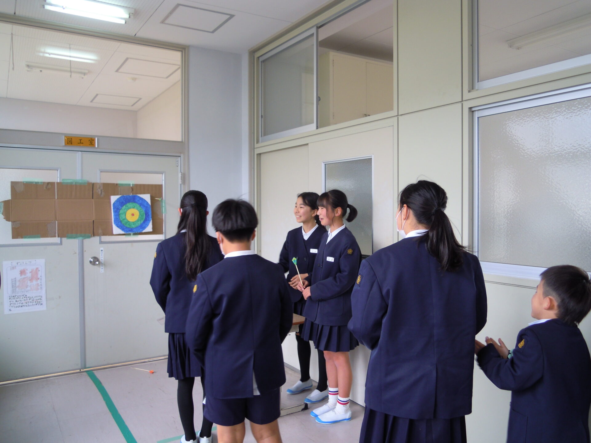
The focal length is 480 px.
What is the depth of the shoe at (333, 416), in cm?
314.9
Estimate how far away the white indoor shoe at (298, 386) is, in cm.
368.0
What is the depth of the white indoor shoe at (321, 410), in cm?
324.8
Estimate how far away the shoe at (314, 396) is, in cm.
350.7
